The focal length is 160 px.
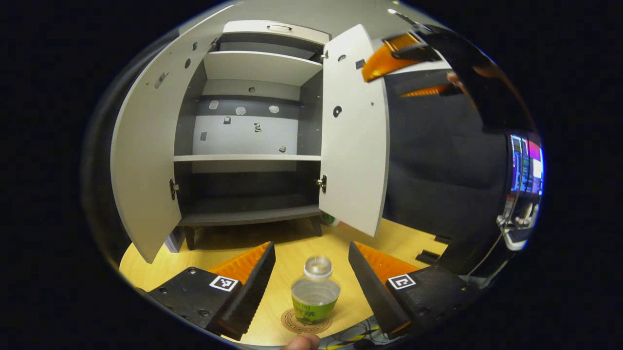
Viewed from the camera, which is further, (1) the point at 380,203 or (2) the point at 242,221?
(2) the point at 242,221

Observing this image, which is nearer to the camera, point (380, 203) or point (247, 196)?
point (380, 203)

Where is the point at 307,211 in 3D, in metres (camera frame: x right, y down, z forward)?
(-0.012, 0.128, 0.508)

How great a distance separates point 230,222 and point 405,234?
639 mm

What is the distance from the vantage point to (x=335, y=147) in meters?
0.432

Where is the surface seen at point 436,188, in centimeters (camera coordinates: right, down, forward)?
(104.6, 10.4, 98.0)

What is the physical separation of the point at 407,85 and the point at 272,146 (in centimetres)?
122.3

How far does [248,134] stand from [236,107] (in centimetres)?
16.0

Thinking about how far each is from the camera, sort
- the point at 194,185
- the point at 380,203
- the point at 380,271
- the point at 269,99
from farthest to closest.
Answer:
1. the point at 269,99
2. the point at 194,185
3. the point at 380,203
4. the point at 380,271

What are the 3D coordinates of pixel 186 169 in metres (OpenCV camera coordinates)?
(-0.443, -0.030, 0.425)

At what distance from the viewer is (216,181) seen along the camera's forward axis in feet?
1.906

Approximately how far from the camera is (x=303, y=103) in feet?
2.158

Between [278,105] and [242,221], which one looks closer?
[242,221]

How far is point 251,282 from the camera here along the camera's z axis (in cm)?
7.3

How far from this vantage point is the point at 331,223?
63.1 cm

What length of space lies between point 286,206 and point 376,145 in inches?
15.00

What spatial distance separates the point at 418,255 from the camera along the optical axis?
34.0cm

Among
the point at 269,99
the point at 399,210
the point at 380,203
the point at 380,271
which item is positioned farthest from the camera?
the point at 399,210

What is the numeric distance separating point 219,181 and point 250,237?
30.0 centimetres

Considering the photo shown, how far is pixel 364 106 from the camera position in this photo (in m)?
0.316

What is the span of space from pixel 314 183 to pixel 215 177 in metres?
0.420

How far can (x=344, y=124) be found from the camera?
15.32 inches

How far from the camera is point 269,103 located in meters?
0.653
